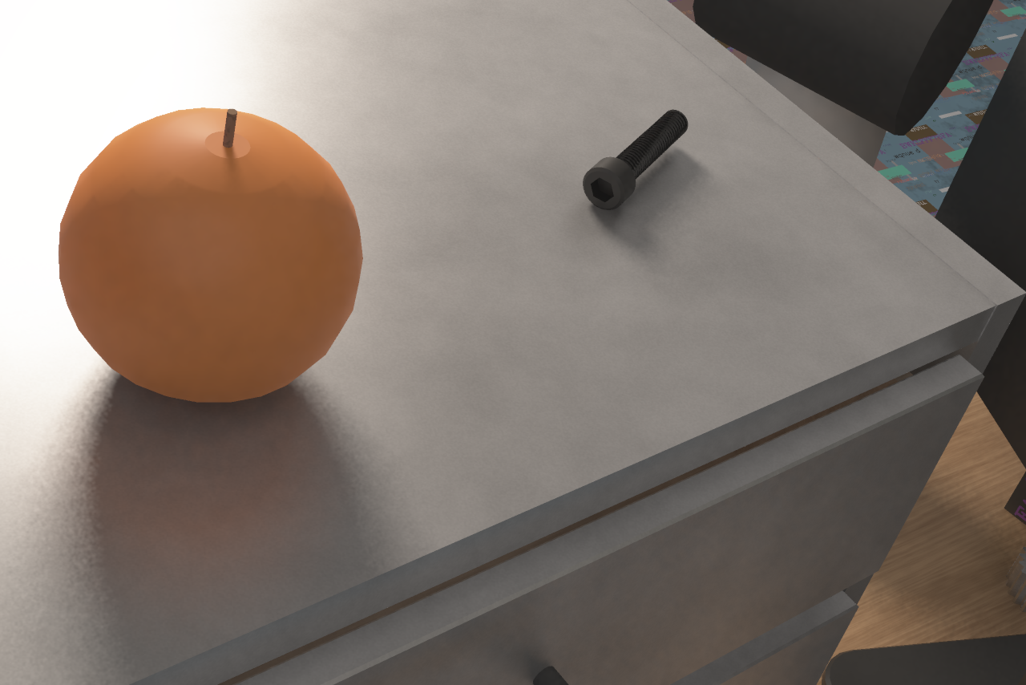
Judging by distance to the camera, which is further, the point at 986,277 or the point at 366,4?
the point at 366,4

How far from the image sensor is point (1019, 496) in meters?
1.08

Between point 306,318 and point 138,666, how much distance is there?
9.5 centimetres

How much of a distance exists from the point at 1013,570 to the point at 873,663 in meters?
0.13

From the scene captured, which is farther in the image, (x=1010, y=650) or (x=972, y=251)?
(x=1010, y=650)

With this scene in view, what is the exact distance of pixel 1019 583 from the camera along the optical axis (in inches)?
40.70

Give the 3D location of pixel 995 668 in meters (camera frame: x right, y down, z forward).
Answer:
(0.272, 0.184, 0.980)

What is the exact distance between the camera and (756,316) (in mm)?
552

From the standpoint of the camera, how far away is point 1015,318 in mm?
912

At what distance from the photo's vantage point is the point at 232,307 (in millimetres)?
424

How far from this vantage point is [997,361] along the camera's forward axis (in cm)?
92.8

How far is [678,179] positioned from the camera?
0.60 meters

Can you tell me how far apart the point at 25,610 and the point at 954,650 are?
0.69m

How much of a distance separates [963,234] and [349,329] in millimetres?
541

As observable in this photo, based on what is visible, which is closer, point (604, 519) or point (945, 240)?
point (604, 519)

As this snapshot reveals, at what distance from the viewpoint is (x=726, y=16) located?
2.664ft

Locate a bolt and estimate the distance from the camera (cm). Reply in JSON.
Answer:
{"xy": [632, 162], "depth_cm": 57.9}

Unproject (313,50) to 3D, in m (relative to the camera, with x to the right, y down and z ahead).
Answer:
(-0.070, -0.102, 0.609)
